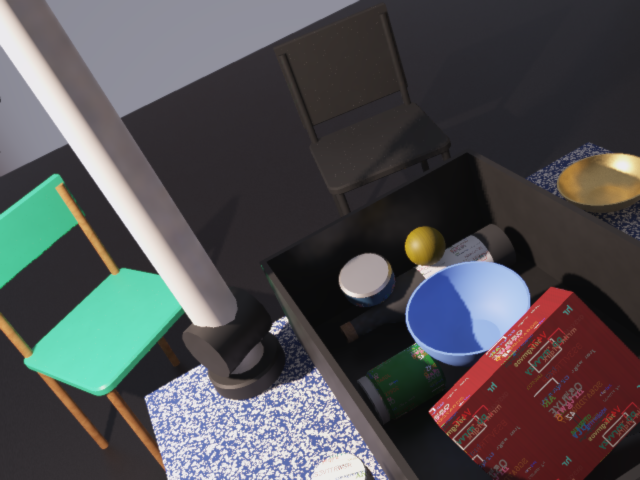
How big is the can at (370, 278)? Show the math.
Physical size ~ 8.4 cm
Edges: (343, 292), (391, 268)
Apparent size = sqrt((391 - 343)**2 + (292 - 268)**2) = 54 px
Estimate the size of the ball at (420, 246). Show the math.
Physical size ~ 6.1 cm
Edges: (405, 246), (445, 246)
Apparent size = 445 - 405 = 40 px
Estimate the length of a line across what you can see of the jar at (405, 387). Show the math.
Physical size ~ 7.3 cm
Edges: (388, 359), (416, 406)
Apparent size = sqrt((416 - 388)**2 + (406 - 359)**2) = 55 px
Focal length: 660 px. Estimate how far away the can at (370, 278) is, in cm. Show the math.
Distance from the camera = focal length * physical size / apparent size = 660 * 8.4 / 54 = 102.7 cm
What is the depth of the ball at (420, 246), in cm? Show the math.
Distance from the camera = focal length * physical size / apparent size = 660 * 6.1 / 40 = 100.6 cm
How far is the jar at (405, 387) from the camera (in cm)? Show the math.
Distance from the camera = focal length * physical size / apparent size = 660 * 7.3 / 55 = 87.6 cm
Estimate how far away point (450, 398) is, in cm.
74.3
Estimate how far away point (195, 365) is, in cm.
242.8
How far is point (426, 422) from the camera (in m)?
0.902
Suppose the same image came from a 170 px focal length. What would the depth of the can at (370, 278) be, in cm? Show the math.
Distance from the camera = focal length * physical size / apparent size = 170 * 8.4 / 54 = 26.4 cm
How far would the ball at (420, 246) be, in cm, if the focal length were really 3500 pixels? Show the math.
Distance from the camera = focal length * physical size / apparent size = 3500 * 6.1 / 40 = 533.8 cm
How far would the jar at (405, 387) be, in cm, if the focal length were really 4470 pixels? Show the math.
Distance from the camera = focal length * physical size / apparent size = 4470 * 7.3 / 55 = 593.3 cm
